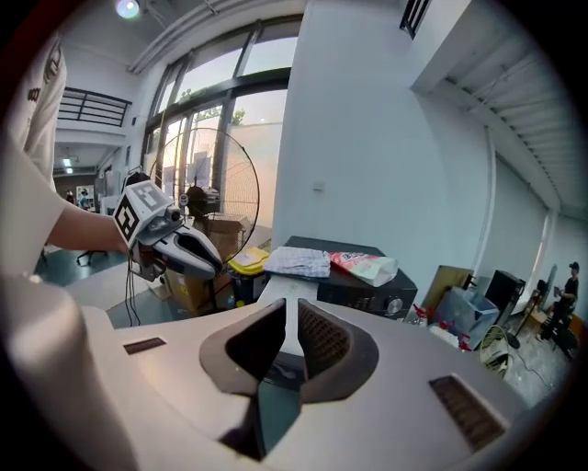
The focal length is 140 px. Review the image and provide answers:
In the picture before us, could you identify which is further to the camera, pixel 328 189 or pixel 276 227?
pixel 276 227

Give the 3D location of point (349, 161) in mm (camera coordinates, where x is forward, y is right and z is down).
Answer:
(1025, 469, -598)

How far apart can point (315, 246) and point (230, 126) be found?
6.373ft

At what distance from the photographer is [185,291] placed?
3.265 feet

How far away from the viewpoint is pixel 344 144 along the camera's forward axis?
1.001 meters

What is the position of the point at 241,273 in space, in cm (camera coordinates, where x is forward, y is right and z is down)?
(104.3, -40.8, 31.5)

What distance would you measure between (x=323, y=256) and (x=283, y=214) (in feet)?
2.454

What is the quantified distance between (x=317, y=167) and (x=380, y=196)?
58.5 centimetres

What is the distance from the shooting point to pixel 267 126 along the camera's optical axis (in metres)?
1.408

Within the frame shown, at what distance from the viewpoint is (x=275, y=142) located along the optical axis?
4.709 ft

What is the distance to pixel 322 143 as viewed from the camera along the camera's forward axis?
1.036 m

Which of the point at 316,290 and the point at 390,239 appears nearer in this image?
the point at 316,290

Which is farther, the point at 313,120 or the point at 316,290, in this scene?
the point at 313,120

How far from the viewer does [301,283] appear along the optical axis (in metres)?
0.494

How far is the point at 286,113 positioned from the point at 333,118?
422mm

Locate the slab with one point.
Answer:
(276,286)

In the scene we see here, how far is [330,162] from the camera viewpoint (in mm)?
1062

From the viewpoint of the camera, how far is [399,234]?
3.455 feet
